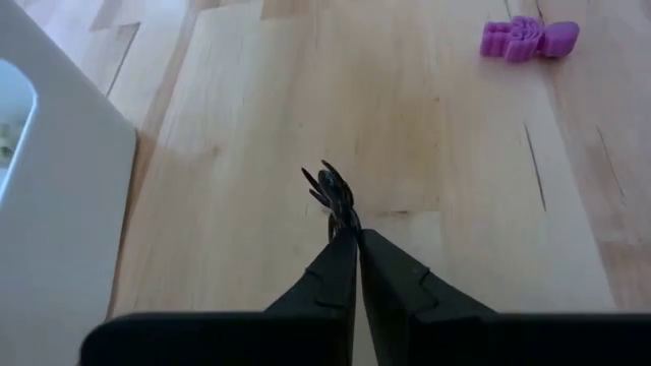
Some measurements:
Of the spot at x=416, y=84 and the spot at x=18, y=329, the camera is closer to the spot at x=18, y=329.
The z-distance from the camera to the spot at x=204, y=308 is 12 centimeters.
In this image, the spot at x=530, y=183 is behind the spot at x=400, y=345 by roughly 5 centimeters.
The spot at x=144, y=230 and the spot at x=422, y=224 differ in depth, and the closer of them is the spot at x=422, y=224.
Between the spot at x=144, y=230 and the spot at x=18, y=329, the distance is 5 centimeters.
From the spot at x=422, y=224 to the spot at x=400, y=345 it is 6 centimeters.
The real-world distance between the spot at x=530, y=183 and the spot at x=204, y=308 is approximately 12 centimeters.
